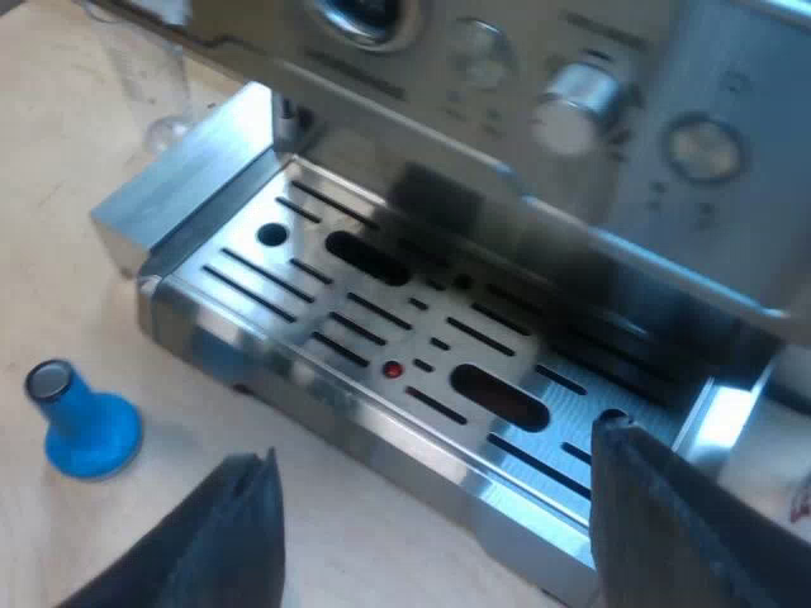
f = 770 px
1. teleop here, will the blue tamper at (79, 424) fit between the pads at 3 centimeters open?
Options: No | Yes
No
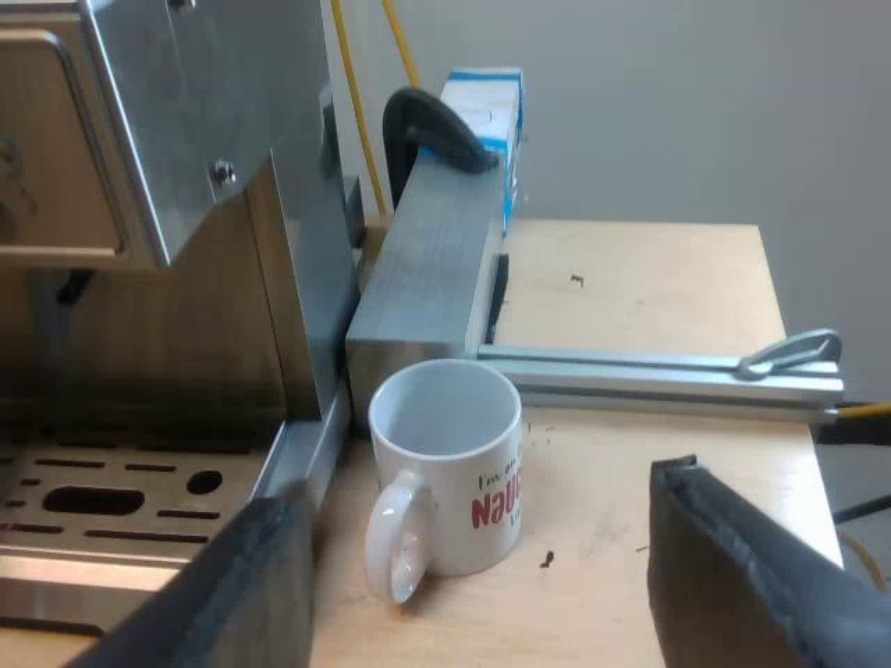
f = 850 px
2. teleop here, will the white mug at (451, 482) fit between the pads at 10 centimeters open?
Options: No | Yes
Yes
